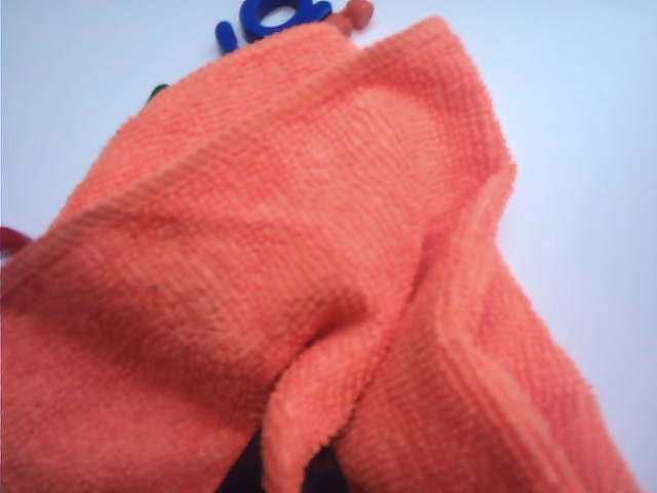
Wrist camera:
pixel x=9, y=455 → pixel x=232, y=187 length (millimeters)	69
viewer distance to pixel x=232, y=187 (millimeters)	97
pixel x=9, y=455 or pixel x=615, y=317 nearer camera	pixel x=9, y=455
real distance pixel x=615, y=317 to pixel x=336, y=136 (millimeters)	80
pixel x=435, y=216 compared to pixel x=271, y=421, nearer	pixel x=271, y=421
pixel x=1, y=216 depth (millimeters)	117
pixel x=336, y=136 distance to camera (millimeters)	105
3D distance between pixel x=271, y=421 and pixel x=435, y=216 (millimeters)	61
